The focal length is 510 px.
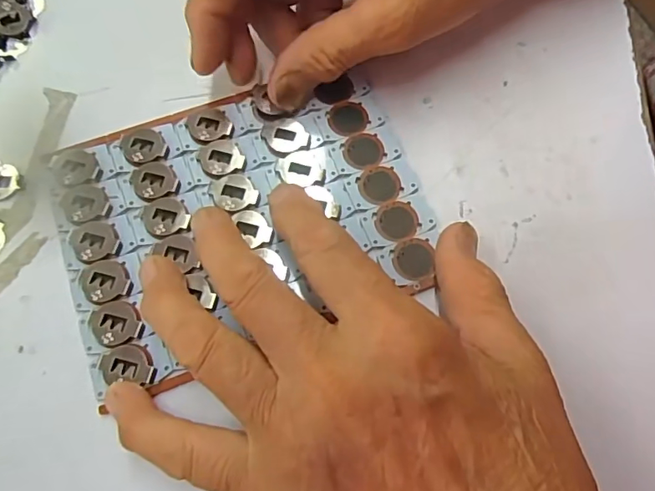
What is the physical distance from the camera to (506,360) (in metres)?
0.160

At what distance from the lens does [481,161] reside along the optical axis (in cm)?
22.8

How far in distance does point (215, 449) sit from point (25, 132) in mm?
171

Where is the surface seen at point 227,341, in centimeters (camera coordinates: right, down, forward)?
(-3.2, 3.1, 16.1)

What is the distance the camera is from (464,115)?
236 millimetres

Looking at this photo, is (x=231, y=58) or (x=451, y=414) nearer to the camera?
(x=451, y=414)

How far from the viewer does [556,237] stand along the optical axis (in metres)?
0.215

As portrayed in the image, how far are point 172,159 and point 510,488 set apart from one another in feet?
0.589

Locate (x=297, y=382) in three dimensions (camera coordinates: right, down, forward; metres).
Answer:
(-0.008, 0.039, 0.145)

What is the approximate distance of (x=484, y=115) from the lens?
23.6 cm

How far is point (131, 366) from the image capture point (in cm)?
19.1

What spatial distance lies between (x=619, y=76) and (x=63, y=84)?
10.46 inches

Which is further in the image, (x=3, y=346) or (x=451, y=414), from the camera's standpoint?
(x=3, y=346)

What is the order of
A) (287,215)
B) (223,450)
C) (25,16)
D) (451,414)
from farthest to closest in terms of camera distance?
(25,16)
(287,215)
(223,450)
(451,414)

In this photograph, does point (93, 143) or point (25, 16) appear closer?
point (93, 143)

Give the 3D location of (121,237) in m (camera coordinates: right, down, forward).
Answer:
(-0.086, -0.003, 0.211)

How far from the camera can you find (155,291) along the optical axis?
0.184 meters

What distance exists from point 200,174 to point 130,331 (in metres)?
0.073

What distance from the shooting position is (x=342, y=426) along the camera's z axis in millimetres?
136

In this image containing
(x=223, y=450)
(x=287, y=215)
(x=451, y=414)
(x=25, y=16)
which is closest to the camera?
(x=451, y=414)

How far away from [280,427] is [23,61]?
21.9cm

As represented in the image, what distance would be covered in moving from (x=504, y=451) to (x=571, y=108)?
0.558 ft

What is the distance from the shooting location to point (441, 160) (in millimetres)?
228
